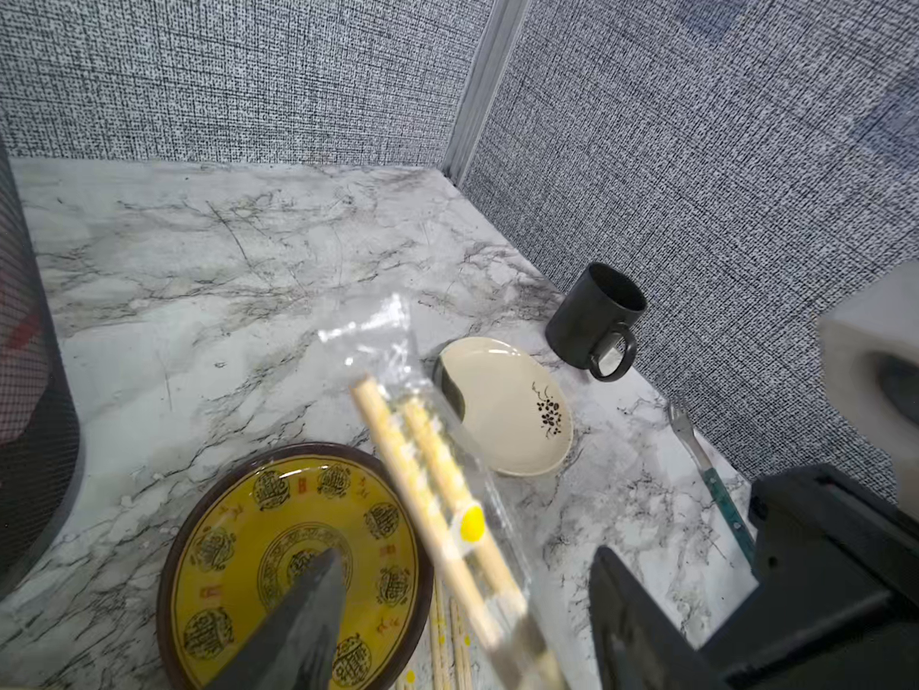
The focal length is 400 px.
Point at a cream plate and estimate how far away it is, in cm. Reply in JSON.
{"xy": [503, 394], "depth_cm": 39.6}
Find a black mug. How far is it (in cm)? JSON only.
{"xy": [602, 307], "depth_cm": 42.7}
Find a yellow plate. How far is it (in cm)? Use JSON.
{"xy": [305, 498], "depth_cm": 26.4}
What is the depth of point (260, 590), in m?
0.23
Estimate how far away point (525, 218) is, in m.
0.68
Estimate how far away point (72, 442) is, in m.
0.21
